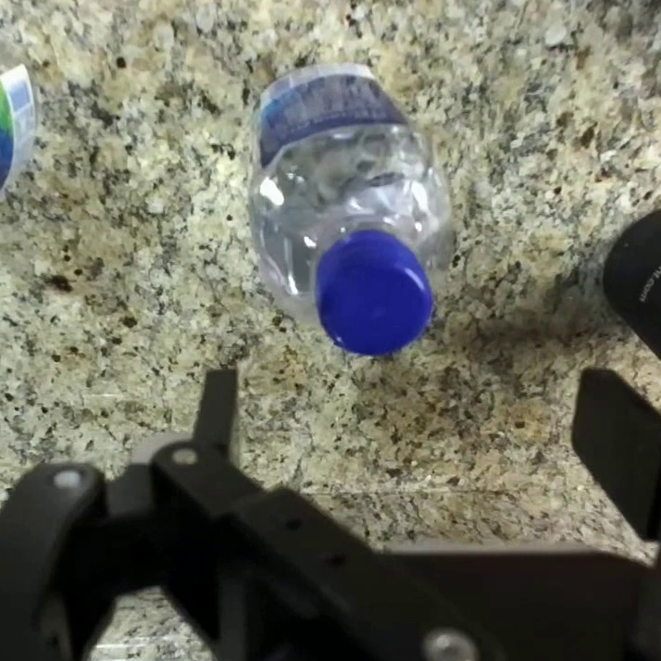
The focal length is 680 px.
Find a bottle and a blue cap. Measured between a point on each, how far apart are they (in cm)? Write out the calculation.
Bottle: at (350, 205), depth ~ 19.8 cm
Blue cap: at (375, 299), depth ~ 17.6 cm
Difference across the image ~ 2.9 cm
Depth difference = 19.8 - 17.6 = 2.2 cm
Distance = sqrt(difference across the image**2 + depth difference**2) = sqrt(2.9**2 + 2.2**2) = 3.6 cm
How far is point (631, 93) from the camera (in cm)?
32.6
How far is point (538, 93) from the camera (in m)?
0.324
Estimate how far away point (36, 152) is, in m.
0.331
